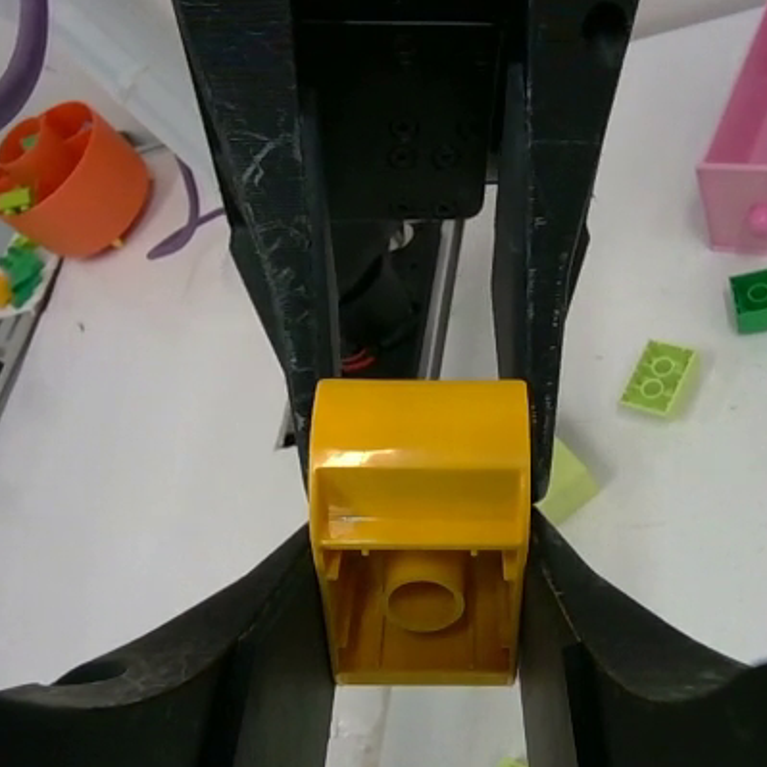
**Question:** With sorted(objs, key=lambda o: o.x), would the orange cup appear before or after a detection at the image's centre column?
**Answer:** before

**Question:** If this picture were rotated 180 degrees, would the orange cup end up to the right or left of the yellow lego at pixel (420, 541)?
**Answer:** right

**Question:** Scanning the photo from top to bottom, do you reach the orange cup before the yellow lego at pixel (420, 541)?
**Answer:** yes

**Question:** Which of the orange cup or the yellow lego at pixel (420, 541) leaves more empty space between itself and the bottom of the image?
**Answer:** the orange cup

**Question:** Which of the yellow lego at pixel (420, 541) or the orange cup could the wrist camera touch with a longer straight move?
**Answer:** the orange cup

